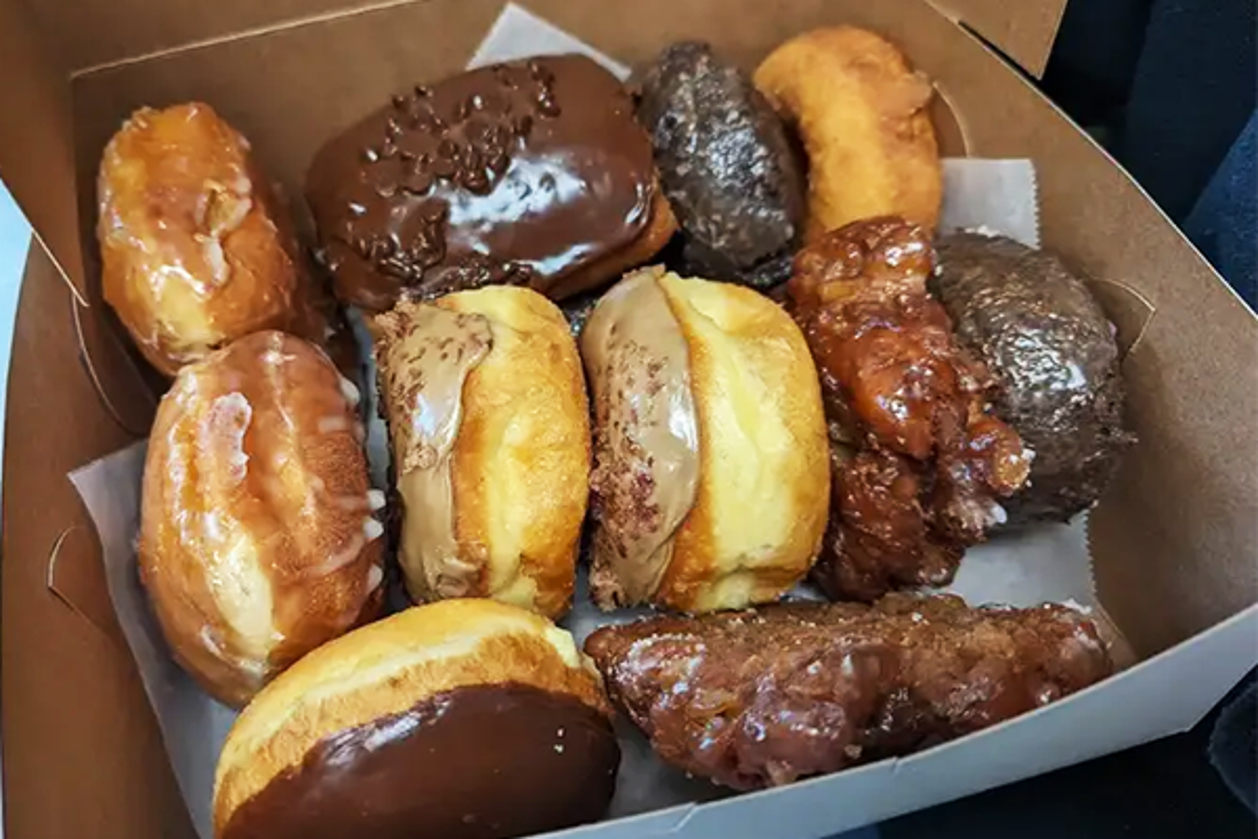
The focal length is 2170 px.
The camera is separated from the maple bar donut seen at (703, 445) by 0.523 m.
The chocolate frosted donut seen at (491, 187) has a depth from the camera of 0.585 m.
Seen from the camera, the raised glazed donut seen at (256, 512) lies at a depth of 0.533 m.
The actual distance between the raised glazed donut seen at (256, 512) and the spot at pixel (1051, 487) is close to 0.207 m.
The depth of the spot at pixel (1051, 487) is 0.572 m.
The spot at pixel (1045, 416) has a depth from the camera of 0.559 m.
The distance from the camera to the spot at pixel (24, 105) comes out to 0.570 m.
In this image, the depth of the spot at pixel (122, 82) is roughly 0.611 m.
